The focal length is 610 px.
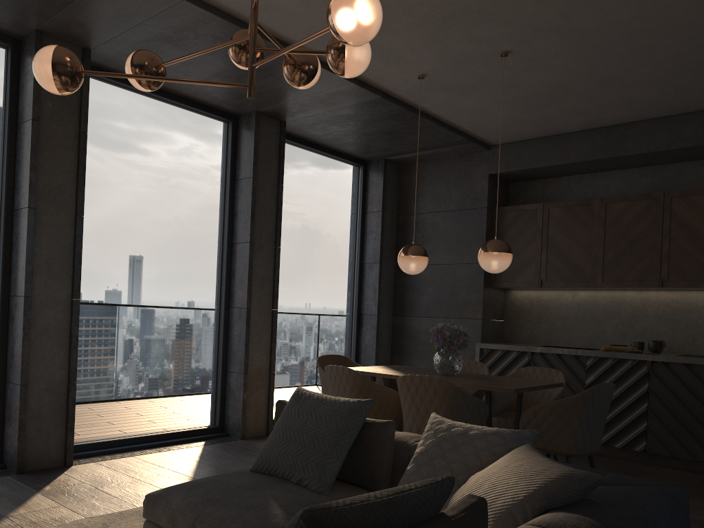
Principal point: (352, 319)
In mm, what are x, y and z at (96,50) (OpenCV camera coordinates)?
(-1848, -1947, 4393)

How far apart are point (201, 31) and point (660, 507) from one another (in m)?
3.80

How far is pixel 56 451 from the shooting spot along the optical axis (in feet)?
14.2

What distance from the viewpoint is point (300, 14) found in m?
3.84

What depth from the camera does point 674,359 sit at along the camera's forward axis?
203 inches

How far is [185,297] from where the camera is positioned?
5396 mm

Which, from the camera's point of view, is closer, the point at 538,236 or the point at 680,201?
the point at 680,201

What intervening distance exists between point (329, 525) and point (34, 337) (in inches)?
145

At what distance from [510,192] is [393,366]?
2.89 meters

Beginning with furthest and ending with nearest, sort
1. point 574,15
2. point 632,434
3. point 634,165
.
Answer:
point 634,165
point 632,434
point 574,15

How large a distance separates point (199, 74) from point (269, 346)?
2.45 metres

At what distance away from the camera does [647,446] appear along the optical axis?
529 centimetres

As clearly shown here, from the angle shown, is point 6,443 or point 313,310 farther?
point 313,310

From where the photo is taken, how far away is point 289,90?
500 centimetres

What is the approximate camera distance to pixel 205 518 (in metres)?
2.44

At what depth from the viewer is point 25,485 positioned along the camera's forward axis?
12.7 ft

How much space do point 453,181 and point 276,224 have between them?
2.17 m

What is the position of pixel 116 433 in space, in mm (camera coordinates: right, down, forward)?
(-1919, 927, 4948)

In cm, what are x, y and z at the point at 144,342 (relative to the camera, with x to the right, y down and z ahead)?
(-175, 19, 510)

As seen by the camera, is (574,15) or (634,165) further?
(634,165)

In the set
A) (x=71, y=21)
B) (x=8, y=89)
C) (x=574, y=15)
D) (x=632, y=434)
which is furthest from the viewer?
(x=632, y=434)

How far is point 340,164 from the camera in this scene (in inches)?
270

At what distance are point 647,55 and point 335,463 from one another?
356cm
